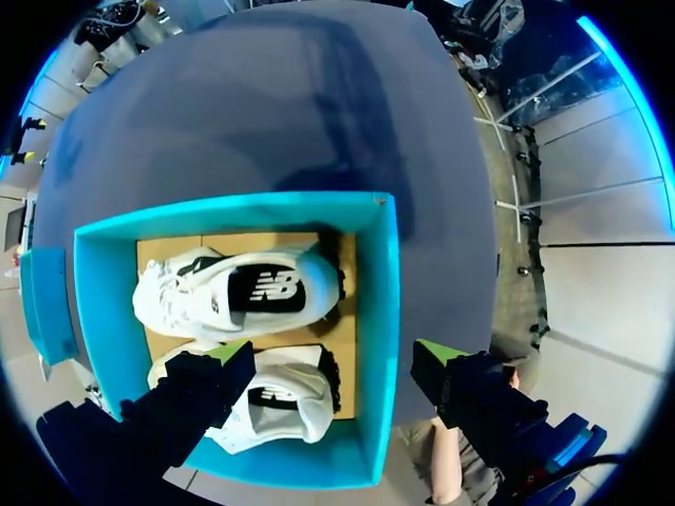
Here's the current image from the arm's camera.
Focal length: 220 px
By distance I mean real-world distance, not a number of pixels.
distance from the point at <312, 370> to the point at <324, 224>: 16.4 cm
true distance the point at <377, 286> to the point at <287, 416>: 19.6 cm
Euclidean the point at <214, 245>–the point at <505, 294>: 154.6 cm
farther from camera (the point at <377, 286> vs the point at <295, 297>): the point at <295, 297>
closer to camera (the point at <505, 294> vs the point at <214, 245>): the point at <214, 245>
camera range to the point at <287, 416>: 21.2 cm
